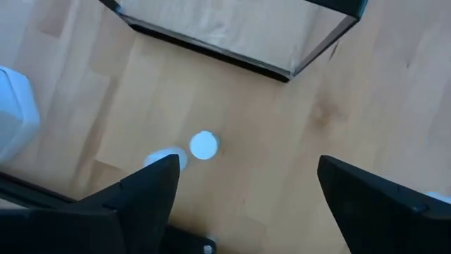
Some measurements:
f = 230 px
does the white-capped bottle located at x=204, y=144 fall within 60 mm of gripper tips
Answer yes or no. no
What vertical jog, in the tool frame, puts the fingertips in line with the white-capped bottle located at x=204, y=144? 35 mm down
